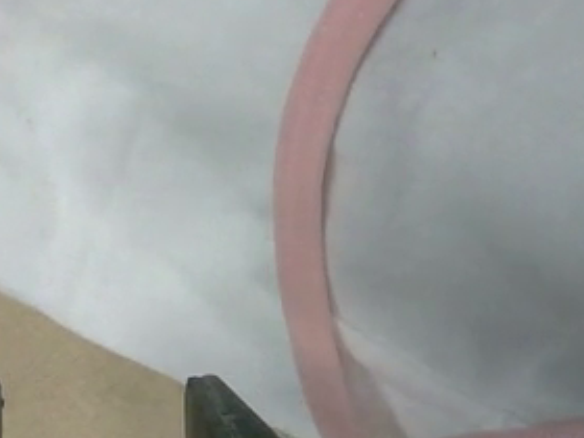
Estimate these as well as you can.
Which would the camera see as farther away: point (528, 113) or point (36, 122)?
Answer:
point (36, 122)
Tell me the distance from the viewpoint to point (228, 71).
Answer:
15.7 cm
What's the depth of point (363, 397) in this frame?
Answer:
17.7 cm
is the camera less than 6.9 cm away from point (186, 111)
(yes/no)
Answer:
no
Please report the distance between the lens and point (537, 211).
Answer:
15.1 cm
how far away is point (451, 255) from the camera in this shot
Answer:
15.8 cm
